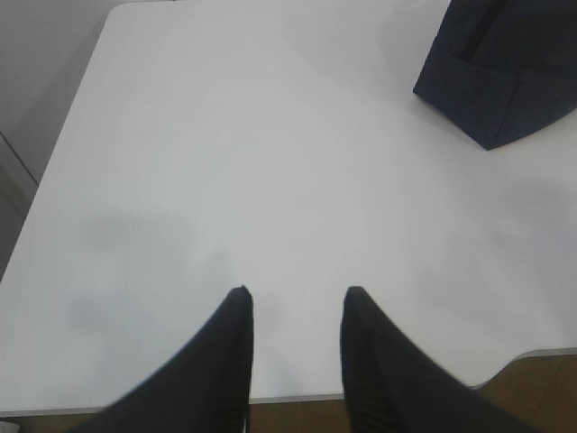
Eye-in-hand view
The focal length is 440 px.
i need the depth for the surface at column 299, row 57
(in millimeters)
Roughly 601 mm from the viewpoint.

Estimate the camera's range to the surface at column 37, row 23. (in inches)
It's 30.3 in away.

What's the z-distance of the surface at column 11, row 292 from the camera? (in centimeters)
40.0 cm or so.

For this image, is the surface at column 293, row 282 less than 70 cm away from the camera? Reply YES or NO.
YES.

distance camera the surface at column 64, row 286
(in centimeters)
Estimated at 40.1 cm.

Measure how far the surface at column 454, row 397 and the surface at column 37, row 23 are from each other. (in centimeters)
Best guess: 90.3 cm.

